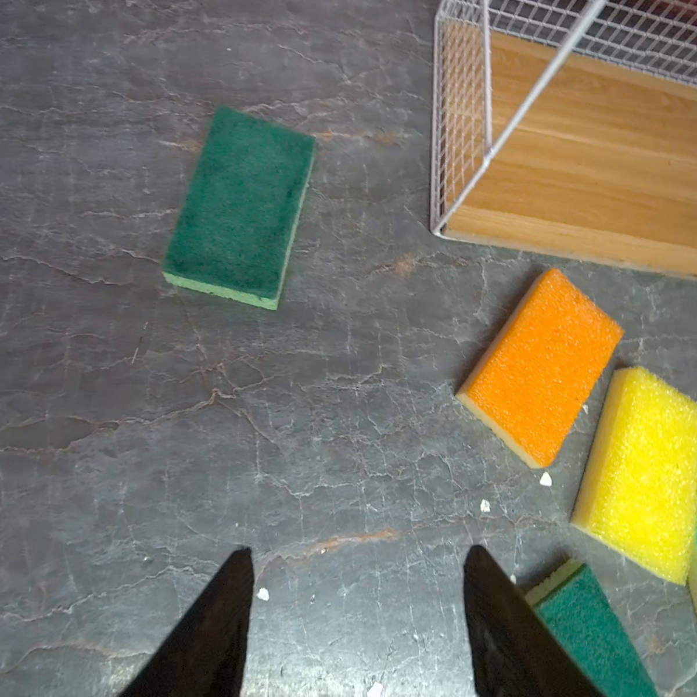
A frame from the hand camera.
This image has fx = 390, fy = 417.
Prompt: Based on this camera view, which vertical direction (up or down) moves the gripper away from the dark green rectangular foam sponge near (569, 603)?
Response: up

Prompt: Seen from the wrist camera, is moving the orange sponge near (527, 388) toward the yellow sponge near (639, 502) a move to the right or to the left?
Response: right

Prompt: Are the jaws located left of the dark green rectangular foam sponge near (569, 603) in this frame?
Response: yes

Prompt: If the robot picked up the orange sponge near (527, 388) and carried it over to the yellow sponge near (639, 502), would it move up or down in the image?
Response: down

